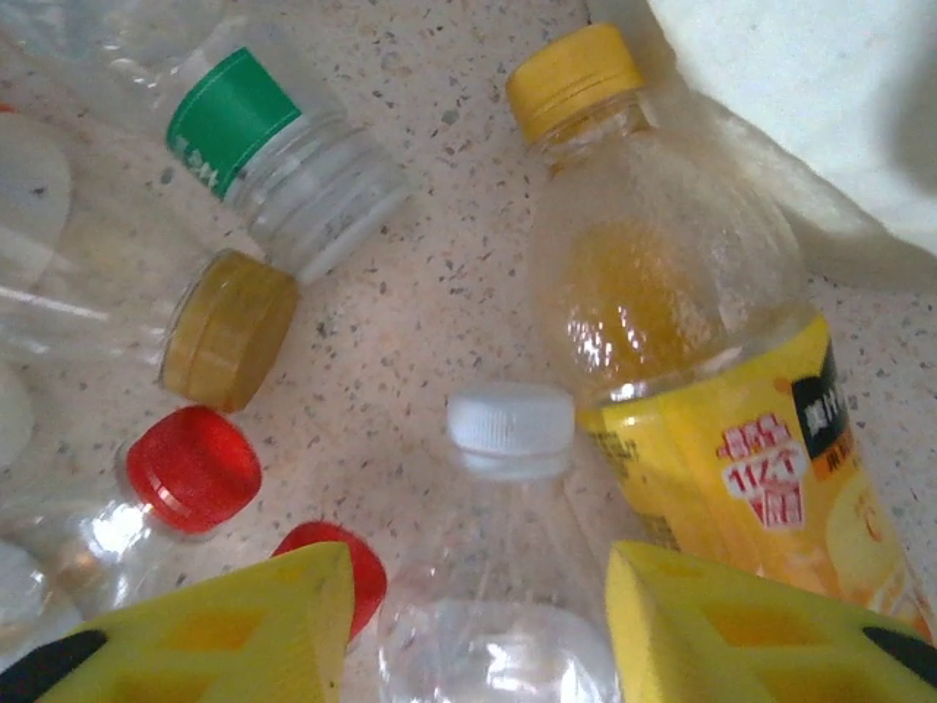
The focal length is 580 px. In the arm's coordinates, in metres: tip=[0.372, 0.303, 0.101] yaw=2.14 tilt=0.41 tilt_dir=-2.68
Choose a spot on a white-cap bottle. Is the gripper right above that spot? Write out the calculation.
White-cap bottle: pixel (510, 429)
Where the gripper would land: (465, 453)
Error right in the picture ≈ 0.010 m
Error up in the picture ≈ 0.015 m
Picture right, in the arm's axes = (cos(yaw), sin(yaw)) = (cos(2.14), sin(2.14)) = (-0.539, 0.842)
Picture up, in the arm's axes = (-sin(yaw), cos(yaw)) = (-0.842, -0.539)
Move = error right * picture right + error up * picture up = 0.010 * (-0.539, 0.842) + 0.015 * (-0.842, -0.539) = (-0.018, 0.000) m
Goal = tip + move = (0.372, 0.303) + (-0.018, 0.000) = (0.354, 0.303) m
Distance to move = sqrt((-0.018)^2 + 0.000^2) = 0.018 m
Lined up (within 0.02 m)? 0.018 < 0.02, so yes
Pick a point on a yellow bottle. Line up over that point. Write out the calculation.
Yellow bottle: pixel (688, 365)
Where the gripper would land: (465, 453)
Error right in the picture ≈ 0.047 m
Error up in the picture ≈ 0.031 m
Picture right, in the arm's axes = (cos(yaw), sin(yaw)) = (cos(2.14), sin(2.14)) = (-0.539, 0.842)
Picture up, in the arm's axes = (-sin(yaw), cos(yaw)) = (-0.842, -0.539)
Move = error right * picture right + error up * picture up = 0.047 * (-0.539, 0.842) + 0.031 * (-0.842, -0.539) = (-0.051, 0.023) m
Goal = tip + move = (0.372, 0.303) + (-0.051, 0.023) = (0.321, 0.326) m
Distance to move = sqrt((-0.051)^2 + 0.023^2) = 0.056 m
Lined up before the move (within 0.02 m)? 0.056 >= 0.02, so no
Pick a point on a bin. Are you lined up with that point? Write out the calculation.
Bin: pixel (820, 101)
Where the gripper would land: (465, 453)
Error right in the picture ≈ 0.071 m
Error up in the picture ≈ 0.083 m
Picture right, in the arm's axes = (cos(yaw), sin(yaw)) = (cos(2.14), sin(2.14)) = (-0.539, 0.842)
Picture up, in the arm's axes = (-sin(yaw), cos(yaw)) = (-0.842, -0.539)
Move = error right * picture right + error up * picture up = 0.071 * (-0.539, 0.842) + 0.083 * (-0.842, -0.539) = (-0.108, 0.015) m
Goal = tip + move = (0.372, 0.303) + (-0.108, 0.015) = (0.264, 0.318) m
Distance to move = sqrt((-0.108)^2 + 0.015^2) = 0.109 m
Lined up (within 0.02 m)? 0.109 >= 0.02, so no
